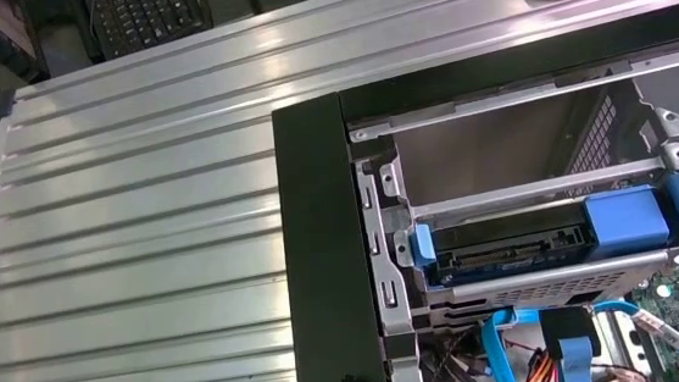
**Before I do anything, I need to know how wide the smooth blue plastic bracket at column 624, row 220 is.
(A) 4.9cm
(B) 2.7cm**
B

